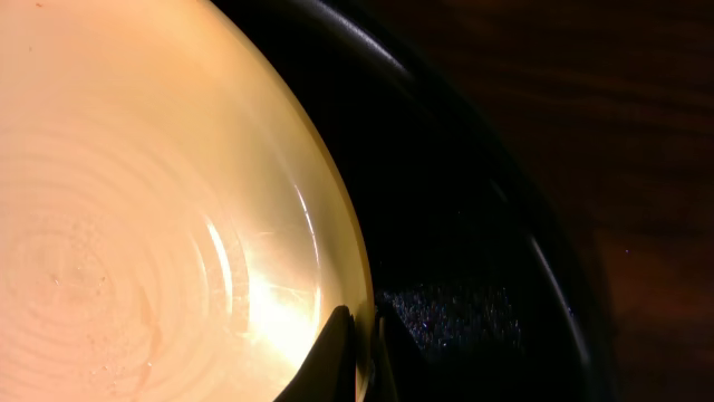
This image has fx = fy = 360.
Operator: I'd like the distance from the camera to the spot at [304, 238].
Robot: Roughly 10.3 centimetres.
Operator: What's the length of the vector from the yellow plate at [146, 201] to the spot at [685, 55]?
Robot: The distance is about 15.1 centimetres.
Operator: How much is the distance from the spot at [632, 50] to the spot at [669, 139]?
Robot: I get 2.7 centimetres.
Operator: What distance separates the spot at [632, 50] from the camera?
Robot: It's roughly 9.3 centimetres from the lens.
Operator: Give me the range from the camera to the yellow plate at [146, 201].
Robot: Looks like 10.5 centimetres.
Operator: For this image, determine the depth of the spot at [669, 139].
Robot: It's roughly 9.9 centimetres from the lens.
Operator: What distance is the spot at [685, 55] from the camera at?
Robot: Roughly 9.3 centimetres from the viewpoint.
